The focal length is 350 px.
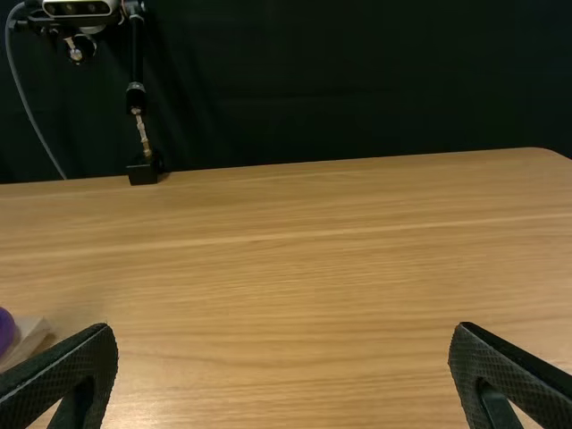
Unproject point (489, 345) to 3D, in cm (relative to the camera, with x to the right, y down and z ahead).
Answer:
(4.6, 2.9, 7.6)

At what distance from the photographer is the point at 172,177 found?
0.601m

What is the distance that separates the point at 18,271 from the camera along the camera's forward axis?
0.396 metres

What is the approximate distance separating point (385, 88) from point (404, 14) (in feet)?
0.410

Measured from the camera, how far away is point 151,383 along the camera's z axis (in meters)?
0.260

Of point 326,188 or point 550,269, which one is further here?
point 326,188

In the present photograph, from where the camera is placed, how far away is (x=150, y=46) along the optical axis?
64.0 centimetres

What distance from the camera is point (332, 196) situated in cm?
50.3

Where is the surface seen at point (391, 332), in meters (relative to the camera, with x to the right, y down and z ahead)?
(0.092, 0.097, 0.288)

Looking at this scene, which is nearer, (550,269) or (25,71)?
(550,269)

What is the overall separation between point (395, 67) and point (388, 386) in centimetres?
58.4

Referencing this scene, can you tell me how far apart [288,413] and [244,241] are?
21.6 cm

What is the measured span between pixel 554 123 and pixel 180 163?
0.779 meters

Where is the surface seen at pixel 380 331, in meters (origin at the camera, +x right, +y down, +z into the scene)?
(0.084, 0.096, 0.289)

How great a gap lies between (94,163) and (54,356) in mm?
765

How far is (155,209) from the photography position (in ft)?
1.657

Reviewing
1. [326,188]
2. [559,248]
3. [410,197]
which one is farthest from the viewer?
[326,188]

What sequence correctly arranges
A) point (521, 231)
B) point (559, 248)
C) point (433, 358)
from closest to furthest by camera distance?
point (433, 358)
point (559, 248)
point (521, 231)

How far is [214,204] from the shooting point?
1.661 ft

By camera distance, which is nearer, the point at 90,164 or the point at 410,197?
the point at 410,197

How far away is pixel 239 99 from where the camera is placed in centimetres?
68.3

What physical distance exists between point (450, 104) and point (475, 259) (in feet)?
1.428

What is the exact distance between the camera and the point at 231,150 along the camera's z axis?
73.4 centimetres
